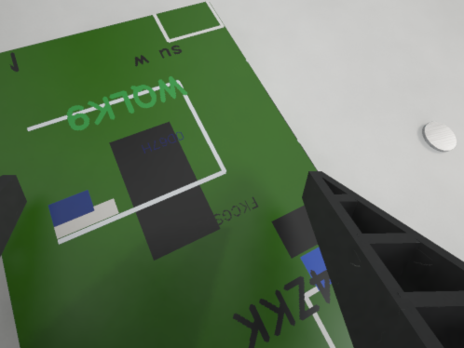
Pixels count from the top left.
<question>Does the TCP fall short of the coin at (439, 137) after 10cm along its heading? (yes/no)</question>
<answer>No.</answer>
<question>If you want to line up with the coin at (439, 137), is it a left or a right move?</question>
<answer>Right.</answer>
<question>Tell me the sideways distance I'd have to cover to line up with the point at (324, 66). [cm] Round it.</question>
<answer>9cm right.</answer>
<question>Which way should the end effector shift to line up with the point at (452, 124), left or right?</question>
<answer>Right.</answer>
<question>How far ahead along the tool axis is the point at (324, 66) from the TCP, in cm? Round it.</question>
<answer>Around 9cm.</answer>
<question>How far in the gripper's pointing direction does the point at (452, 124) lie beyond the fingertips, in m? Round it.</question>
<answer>Around 0.06m.</answer>
